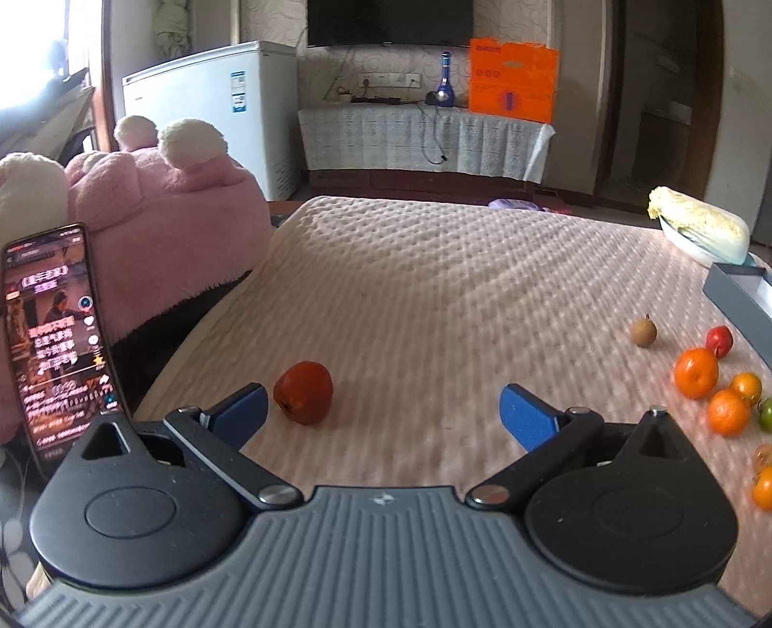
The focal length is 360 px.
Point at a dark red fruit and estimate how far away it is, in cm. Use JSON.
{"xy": [304, 392], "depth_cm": 19.1}
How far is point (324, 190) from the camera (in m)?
1.830
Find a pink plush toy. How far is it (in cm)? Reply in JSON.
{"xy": [164, 227], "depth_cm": 23.0}
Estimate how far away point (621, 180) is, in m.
2.730
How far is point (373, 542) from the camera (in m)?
0.046
